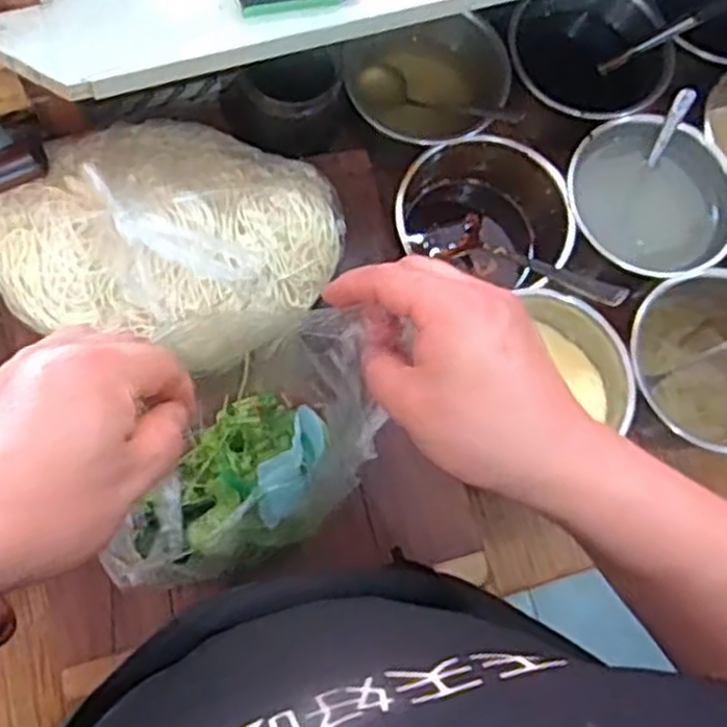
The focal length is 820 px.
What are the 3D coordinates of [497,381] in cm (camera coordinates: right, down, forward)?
(5.9, 0.7, 37.9)

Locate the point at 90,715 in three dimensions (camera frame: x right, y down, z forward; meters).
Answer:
(-0.122, 0.154, 0.366)

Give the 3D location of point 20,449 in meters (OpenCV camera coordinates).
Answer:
(-0.130, 0.032, 0.302)

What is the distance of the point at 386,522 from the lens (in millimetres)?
601

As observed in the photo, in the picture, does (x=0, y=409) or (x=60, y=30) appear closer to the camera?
(x=0, y=409)

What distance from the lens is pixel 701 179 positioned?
0.675 metres

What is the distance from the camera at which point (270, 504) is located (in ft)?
1.735

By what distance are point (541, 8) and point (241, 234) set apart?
1.066 feet

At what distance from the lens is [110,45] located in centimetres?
44.8

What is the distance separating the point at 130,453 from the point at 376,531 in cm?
29.4

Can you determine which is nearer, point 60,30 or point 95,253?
point 60,30

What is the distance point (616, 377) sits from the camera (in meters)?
0.623

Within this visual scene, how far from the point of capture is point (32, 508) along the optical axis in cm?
29.9

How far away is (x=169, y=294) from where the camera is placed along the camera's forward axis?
0.538 metres

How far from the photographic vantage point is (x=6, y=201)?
548 mm

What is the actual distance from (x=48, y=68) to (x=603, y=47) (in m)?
0.476

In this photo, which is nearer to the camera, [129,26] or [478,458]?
[478,458]

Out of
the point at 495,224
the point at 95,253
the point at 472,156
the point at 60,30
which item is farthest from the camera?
the point at 495,224

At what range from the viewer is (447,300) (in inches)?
15.24

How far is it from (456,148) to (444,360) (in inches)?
11.65

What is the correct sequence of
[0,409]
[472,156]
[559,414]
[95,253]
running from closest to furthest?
1. [0,409]
2. [559,414]
3. [95,253]
4. [472,156]

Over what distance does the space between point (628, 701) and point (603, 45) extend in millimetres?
590

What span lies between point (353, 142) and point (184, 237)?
22.5cm
